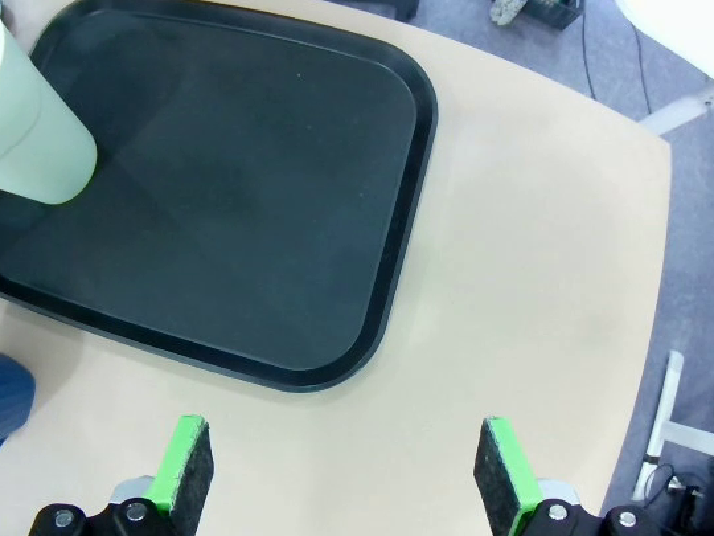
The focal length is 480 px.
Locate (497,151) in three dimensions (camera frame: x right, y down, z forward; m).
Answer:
(0.111, -0.092, 0.359)

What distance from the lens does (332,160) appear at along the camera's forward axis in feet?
1.114

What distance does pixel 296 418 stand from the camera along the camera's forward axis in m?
0.325

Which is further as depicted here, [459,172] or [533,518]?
[459,172]

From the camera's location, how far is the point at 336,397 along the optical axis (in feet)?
1.080

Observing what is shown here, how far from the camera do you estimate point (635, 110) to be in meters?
1.379

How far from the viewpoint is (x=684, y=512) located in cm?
124.8

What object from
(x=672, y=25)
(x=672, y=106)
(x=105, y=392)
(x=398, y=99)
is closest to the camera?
(x=105, y=392)

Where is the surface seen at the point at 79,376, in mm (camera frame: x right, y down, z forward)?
(-207, 80, 308)

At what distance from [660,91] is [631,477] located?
1.343m

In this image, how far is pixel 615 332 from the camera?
359 millimetres

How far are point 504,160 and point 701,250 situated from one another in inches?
58.24

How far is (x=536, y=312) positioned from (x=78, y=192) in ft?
1.193

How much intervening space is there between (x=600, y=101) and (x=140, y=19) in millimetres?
1463

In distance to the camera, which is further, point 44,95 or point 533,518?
point 44,95

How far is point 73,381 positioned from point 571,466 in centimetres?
40.3

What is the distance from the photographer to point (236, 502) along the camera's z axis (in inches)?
12.35

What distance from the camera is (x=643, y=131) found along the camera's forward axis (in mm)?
382

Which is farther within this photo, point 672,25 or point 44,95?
point 672,25

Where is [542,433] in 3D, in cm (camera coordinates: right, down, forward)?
(14.9, 13.0, 34.4)

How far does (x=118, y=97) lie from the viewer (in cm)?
32.6

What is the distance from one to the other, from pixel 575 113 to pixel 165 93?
0.340 metres

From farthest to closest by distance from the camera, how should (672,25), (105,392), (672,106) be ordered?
1. (672,106)
2. (672,25)
3. (105,392)
